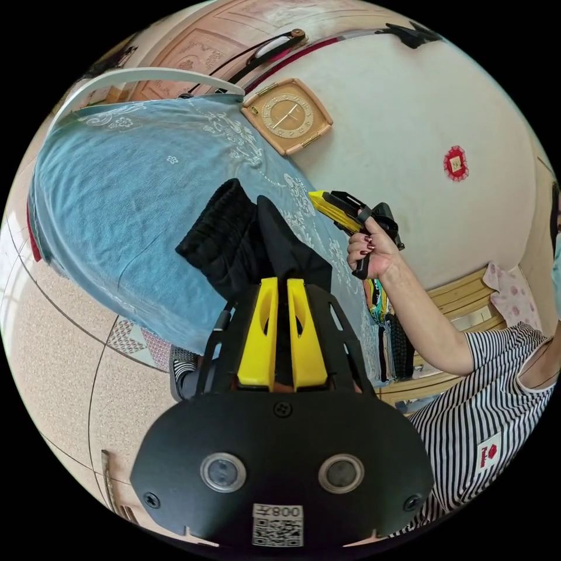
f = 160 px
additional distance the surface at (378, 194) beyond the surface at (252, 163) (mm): 598
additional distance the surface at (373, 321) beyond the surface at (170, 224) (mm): 1176
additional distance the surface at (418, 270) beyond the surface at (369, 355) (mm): 783
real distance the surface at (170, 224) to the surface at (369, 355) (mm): 1266
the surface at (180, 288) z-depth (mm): 245
